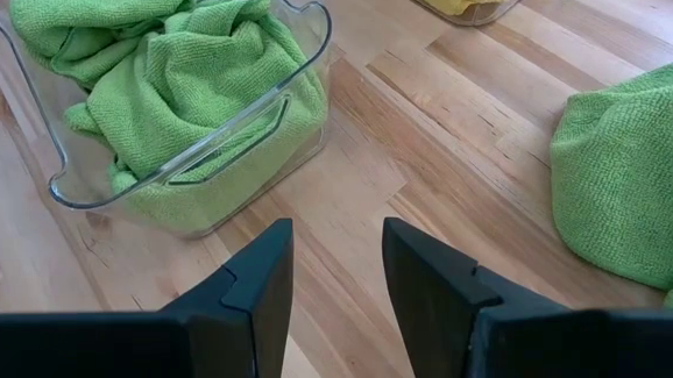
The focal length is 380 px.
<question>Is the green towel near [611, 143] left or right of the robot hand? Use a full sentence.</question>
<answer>Relative to the gripper, the green towel near [611, 143] is on the right.</answer>
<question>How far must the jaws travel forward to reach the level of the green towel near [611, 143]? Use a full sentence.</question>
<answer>Along the gripper's pointing direction, the green towel near [611, 143] lies ahead of the fingertips by 4.0 in.</answer>
